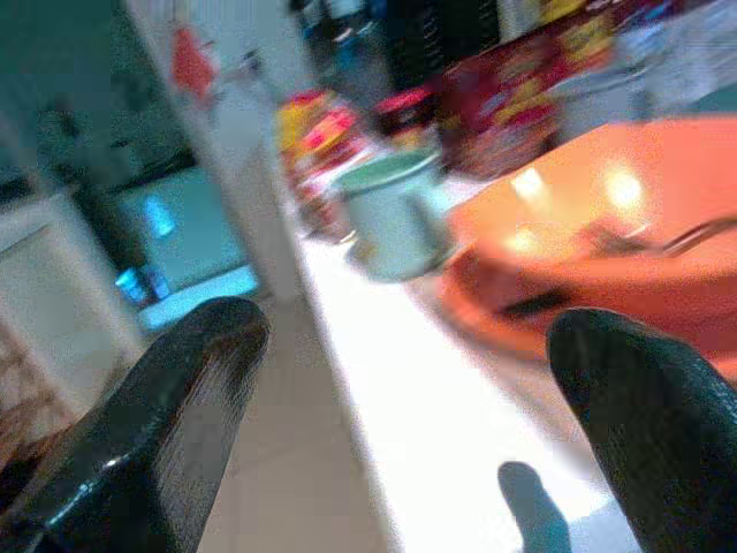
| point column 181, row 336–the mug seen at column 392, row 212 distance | 260 mm. |
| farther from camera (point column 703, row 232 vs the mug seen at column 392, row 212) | The mug seen at column 392, row 212. |
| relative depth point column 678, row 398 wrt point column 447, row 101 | -425 mm. |
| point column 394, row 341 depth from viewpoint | 283 mm. |
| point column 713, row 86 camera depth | 503 mm. |
